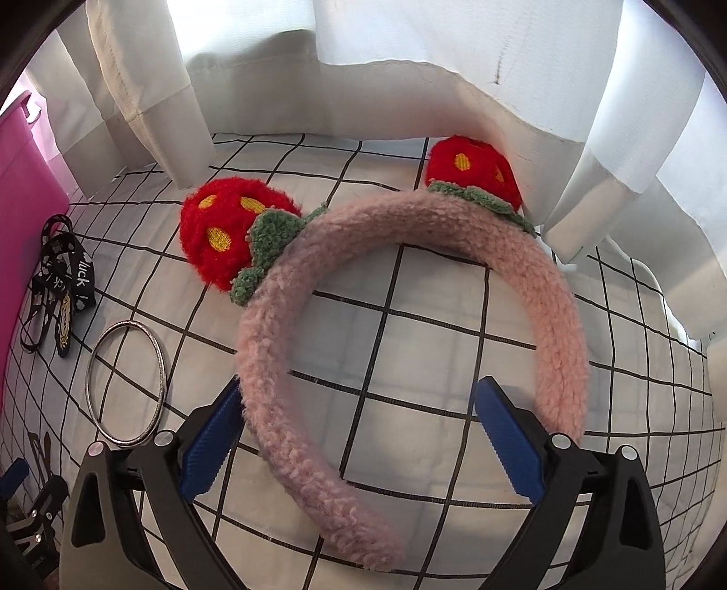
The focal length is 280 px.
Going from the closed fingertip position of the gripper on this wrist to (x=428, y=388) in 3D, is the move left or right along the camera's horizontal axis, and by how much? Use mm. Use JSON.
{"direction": "right", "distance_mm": 25}

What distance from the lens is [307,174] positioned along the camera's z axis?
0.534 feet

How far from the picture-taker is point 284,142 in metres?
0.180

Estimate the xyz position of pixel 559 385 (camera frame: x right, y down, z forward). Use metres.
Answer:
(0.083, 0.033, 0.095)

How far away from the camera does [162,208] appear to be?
15.3 cm

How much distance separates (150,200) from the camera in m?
0.158

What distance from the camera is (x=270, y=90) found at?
0.150m

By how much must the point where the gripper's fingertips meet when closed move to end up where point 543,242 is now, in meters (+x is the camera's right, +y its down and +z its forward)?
(0.105, -0.076, 0.010)

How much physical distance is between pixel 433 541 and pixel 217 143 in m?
0.305

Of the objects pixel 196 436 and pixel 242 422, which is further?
pixel 242 422

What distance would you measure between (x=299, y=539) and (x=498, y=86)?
0.641 ft

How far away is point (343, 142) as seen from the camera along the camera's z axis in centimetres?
17.9

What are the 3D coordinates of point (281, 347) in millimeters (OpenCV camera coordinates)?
(-31, 15, 99)

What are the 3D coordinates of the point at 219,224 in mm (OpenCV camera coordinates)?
(-62, -36, 104)

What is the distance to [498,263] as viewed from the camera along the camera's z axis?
12.5cm

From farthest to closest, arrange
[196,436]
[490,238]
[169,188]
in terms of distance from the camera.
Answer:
[169,188], [490,238], [196,436]

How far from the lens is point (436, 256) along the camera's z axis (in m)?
0.138

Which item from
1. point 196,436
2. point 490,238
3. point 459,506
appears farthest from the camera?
point 490,238

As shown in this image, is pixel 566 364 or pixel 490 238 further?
pixel 490 238

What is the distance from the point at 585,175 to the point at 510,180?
44 millimetres

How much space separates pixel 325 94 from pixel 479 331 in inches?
6.80

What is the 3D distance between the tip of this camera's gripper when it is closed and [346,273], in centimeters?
5.4

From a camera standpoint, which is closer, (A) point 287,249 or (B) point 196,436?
(B) point 196,436

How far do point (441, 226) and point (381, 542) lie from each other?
0.131 metres

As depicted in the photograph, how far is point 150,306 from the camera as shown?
12.5cm

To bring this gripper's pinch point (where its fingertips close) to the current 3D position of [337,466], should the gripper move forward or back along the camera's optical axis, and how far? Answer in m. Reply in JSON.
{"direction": "back", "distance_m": 0.029}

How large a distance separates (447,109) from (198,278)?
165 mm
